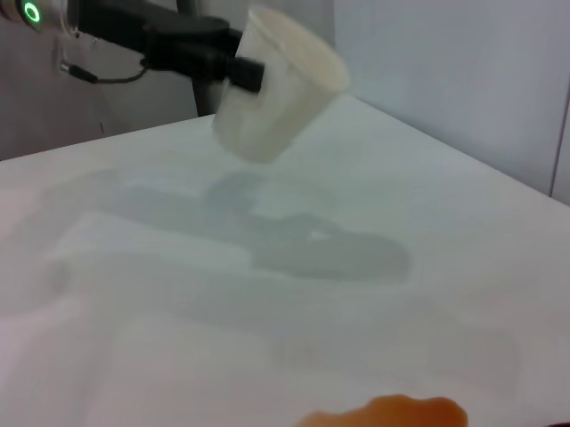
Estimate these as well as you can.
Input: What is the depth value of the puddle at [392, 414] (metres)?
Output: 0.331
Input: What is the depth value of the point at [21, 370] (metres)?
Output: 0.382
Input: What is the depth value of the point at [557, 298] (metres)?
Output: 0.411
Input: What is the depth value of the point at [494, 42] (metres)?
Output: 0.561
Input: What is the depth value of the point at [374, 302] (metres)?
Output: 0.420
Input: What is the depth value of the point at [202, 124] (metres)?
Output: 0.779
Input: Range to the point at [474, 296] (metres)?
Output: 0.419
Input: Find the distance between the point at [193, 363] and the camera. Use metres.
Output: 0.377
